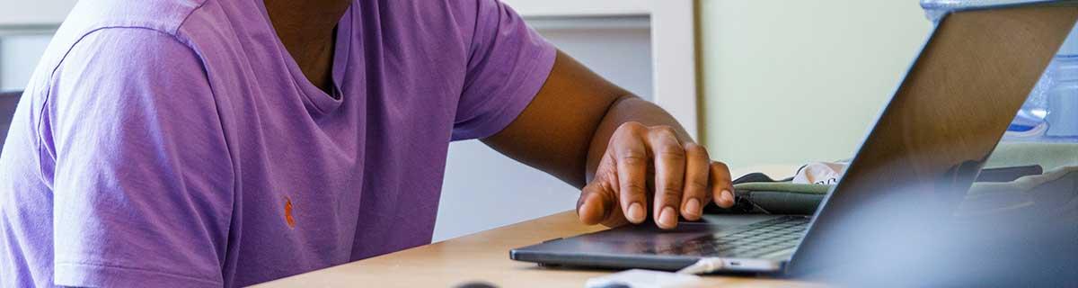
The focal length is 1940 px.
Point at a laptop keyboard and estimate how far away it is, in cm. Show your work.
Position in the image: (744, 239)
Endpoints: (649, 253), (804, 229)
Apparent span = √((804 − 649)² + (253 − 229)²) = 157 px
Actual span ≈ 10.5 cm
Depth = focal length × actual span / apparent span = 1940 × 10.5 / 157 = 129.7 cm
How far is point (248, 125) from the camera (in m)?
1.441
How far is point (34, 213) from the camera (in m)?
1.440
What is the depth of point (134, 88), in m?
1.332
